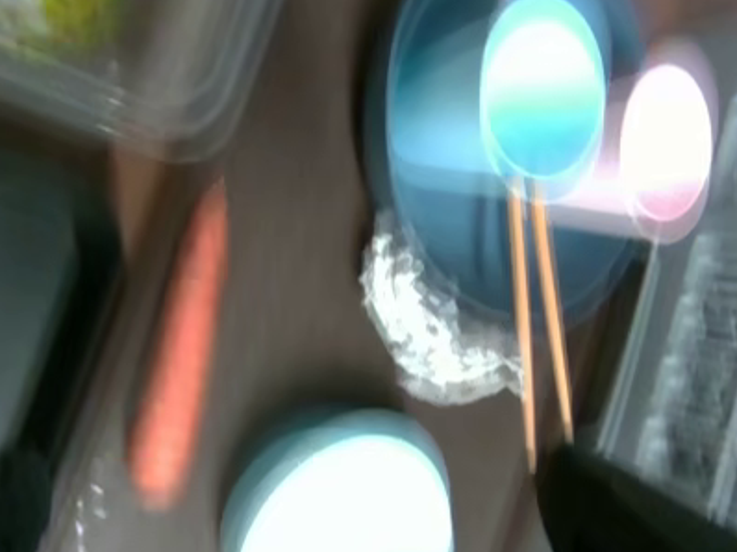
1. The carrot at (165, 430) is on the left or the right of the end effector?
left
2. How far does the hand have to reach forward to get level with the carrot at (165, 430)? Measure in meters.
0.118m
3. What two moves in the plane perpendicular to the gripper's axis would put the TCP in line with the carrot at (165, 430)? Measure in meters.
left by 0.049m / down by 0.098m
